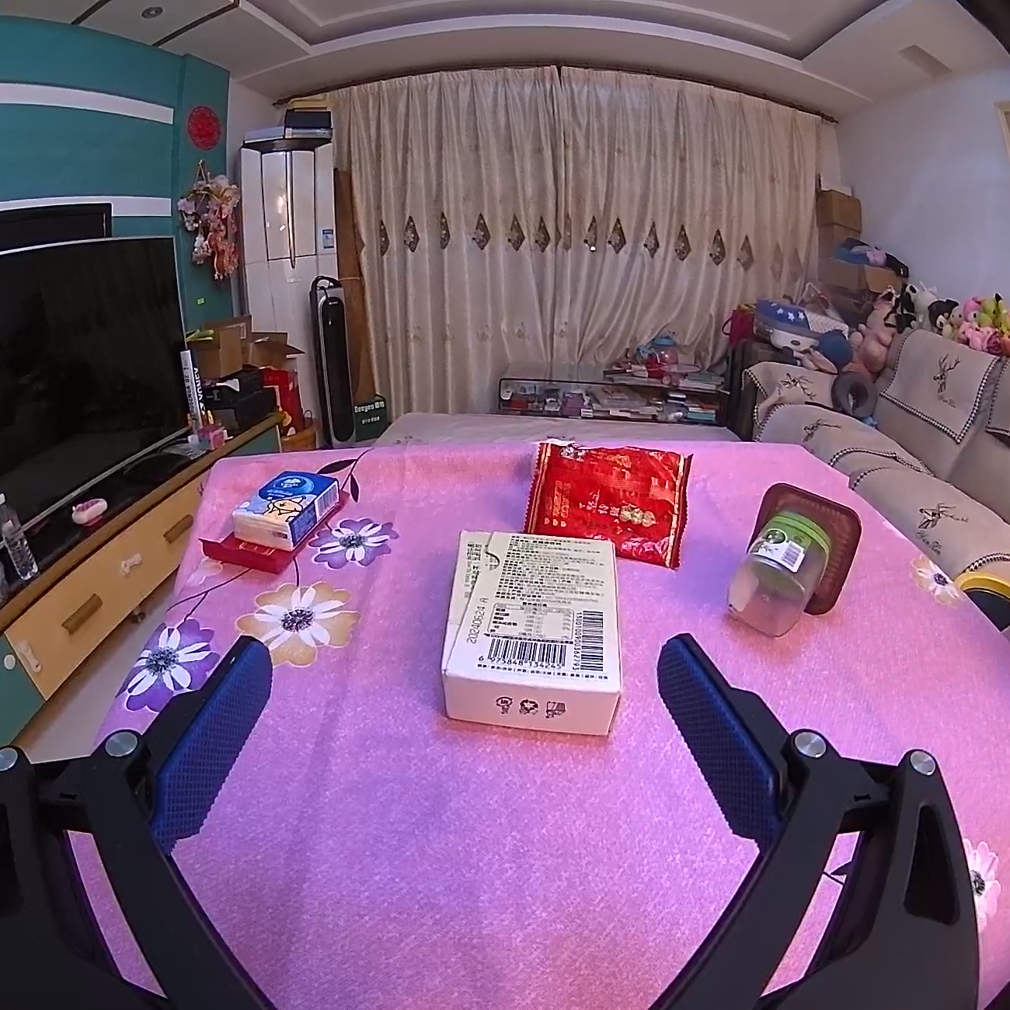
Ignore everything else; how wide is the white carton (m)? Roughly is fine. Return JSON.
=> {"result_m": 0.07}
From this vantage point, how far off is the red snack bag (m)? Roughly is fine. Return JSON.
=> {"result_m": 0.30}
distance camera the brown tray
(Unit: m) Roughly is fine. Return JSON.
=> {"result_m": 0.21}
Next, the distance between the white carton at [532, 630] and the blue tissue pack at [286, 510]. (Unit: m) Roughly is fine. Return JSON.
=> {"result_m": 0.19}
